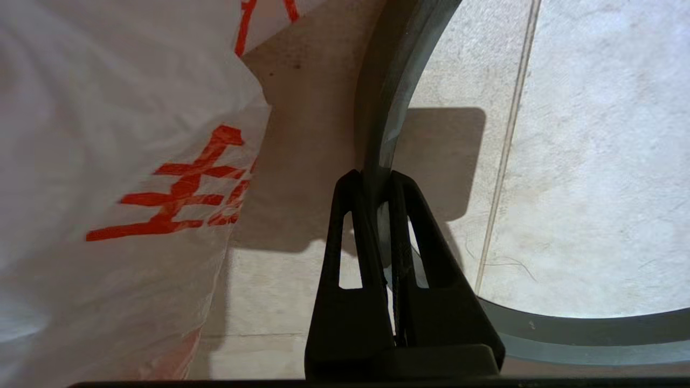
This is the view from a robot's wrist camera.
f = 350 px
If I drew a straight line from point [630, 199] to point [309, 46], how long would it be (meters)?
0.167

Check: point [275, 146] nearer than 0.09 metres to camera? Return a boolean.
False

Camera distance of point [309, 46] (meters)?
0.127

